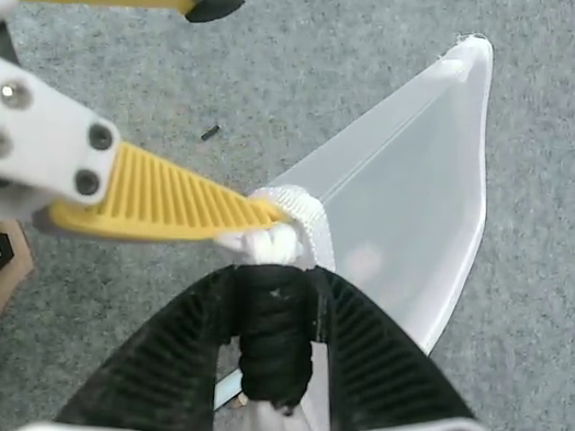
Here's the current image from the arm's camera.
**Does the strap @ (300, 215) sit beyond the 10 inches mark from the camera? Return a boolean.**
False

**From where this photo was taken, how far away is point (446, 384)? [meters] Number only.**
0.089

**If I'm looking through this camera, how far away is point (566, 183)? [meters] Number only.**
0.347

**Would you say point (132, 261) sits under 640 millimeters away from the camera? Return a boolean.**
True

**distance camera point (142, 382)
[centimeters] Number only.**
9.1

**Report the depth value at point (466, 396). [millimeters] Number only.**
329

